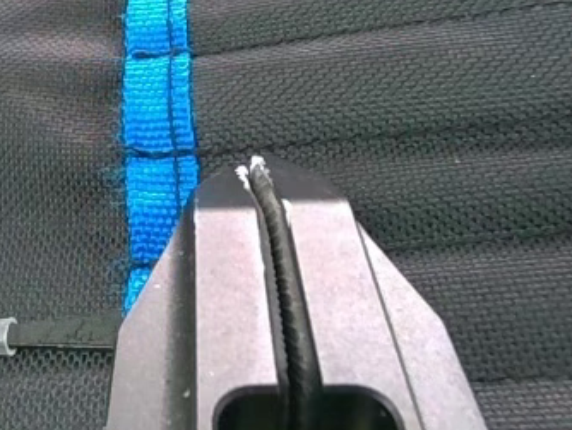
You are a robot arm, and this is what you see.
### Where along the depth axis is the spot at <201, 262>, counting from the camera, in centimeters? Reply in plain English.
Close to 7 cm.

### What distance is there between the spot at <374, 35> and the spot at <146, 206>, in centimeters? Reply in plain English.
approx 5 cm

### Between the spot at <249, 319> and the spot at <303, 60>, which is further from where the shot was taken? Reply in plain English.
The spot at <303, 60>, it's more distant.

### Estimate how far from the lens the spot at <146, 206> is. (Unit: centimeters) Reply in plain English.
Somewhere near 11 cm.

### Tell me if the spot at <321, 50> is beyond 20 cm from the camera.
No

